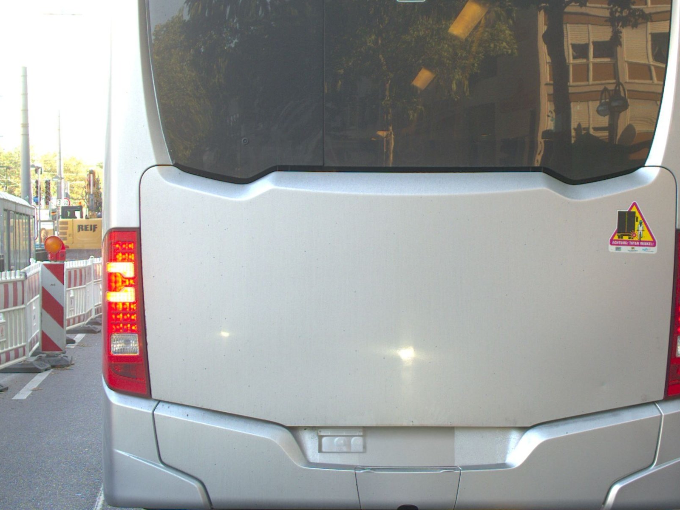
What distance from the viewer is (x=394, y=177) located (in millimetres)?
5839

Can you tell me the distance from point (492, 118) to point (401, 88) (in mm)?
380

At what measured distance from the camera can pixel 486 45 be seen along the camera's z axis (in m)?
5.77

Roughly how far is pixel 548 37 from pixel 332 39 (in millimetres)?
855

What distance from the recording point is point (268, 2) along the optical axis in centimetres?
575

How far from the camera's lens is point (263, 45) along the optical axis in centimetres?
574

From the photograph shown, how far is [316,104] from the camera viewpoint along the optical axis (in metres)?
5.77

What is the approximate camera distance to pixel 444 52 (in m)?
5.80

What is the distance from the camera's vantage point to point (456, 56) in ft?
18.9

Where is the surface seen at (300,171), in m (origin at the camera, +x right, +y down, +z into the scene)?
(-0.16, -0.33, 5.78)

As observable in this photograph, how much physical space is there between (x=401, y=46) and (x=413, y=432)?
153 cm

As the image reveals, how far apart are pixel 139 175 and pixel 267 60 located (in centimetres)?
69

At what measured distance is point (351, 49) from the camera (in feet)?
18.9

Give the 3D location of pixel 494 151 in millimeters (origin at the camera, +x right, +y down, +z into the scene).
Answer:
(612, -410, 5798)

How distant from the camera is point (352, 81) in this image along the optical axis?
18.9 ft

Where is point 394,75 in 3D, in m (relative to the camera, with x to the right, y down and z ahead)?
(0.21, -0.70, 5.73)

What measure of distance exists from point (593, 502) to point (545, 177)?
1.30 meters

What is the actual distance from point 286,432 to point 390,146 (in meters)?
1.20
